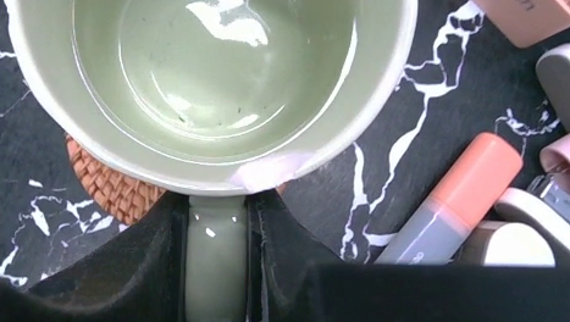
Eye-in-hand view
farther object (the point at [14, 35] | the green cup seen at [211, 12]) - The green cup seen at [211, 12]
camera depth of the point at [158, 23] - 14.3 centimeters
which nearer the point at [260, 39] vs the point at [393, 200] - The point at [260, 39]
the point at [371, 129] distance to camera - 24.9 centimeters
camera-to-point at [547, 40] distance - 26.4 centimeters
